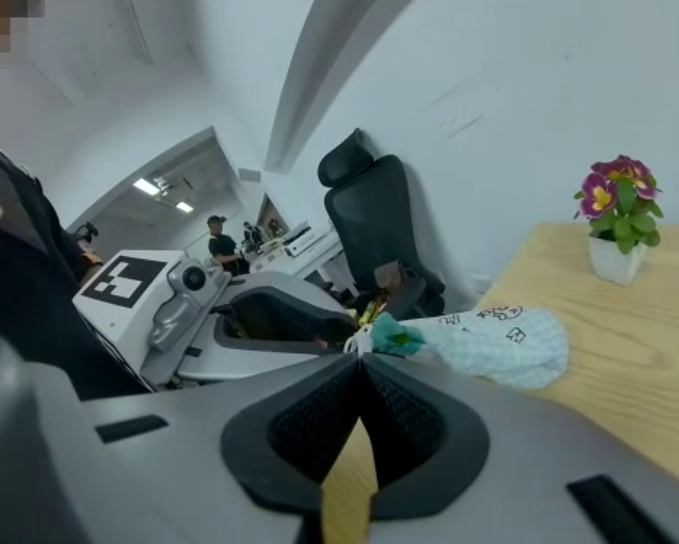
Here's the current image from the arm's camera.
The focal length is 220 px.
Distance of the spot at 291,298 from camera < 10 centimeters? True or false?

False

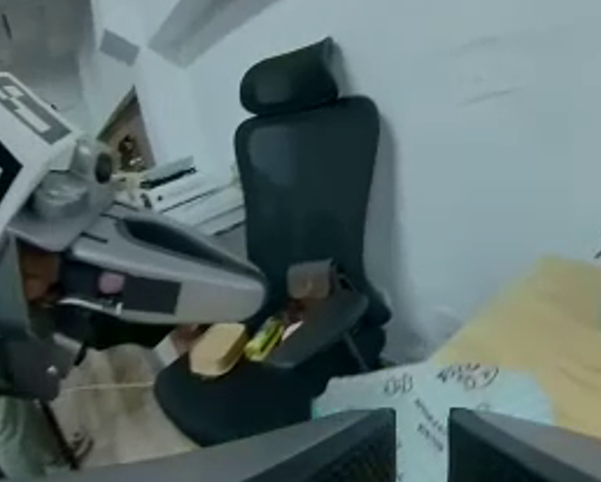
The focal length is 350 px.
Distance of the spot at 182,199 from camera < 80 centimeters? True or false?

False

